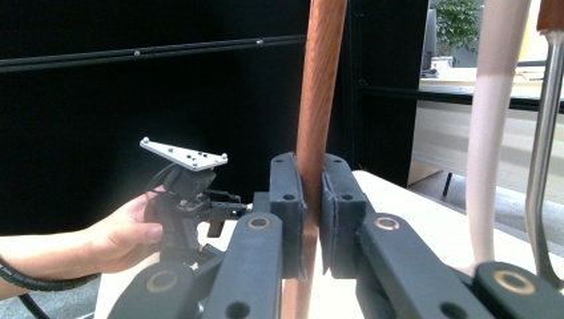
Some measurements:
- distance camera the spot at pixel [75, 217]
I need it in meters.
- 1.183 meters
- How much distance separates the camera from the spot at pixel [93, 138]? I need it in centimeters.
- 114.0 centimeters
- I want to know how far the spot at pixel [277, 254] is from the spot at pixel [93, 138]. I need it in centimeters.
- 131.4 centimeters
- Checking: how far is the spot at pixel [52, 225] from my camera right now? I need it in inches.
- 45.5 inches
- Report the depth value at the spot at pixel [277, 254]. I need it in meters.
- 0.060 meters
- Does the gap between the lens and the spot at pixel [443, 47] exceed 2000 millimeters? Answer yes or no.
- yes
